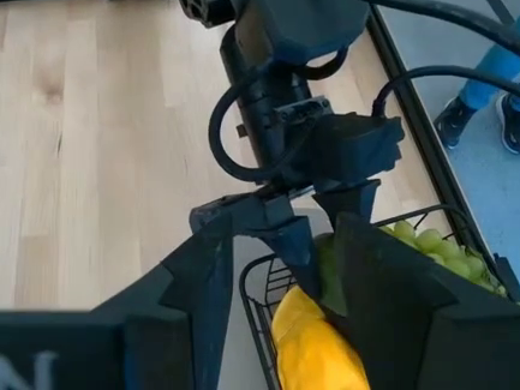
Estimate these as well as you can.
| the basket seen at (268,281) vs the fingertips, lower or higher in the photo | lower |
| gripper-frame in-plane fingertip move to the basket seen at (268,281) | 2.4 cm to the right, 21.1 cm down |
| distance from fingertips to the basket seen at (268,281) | 34.1 cm |
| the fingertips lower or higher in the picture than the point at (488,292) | higher |
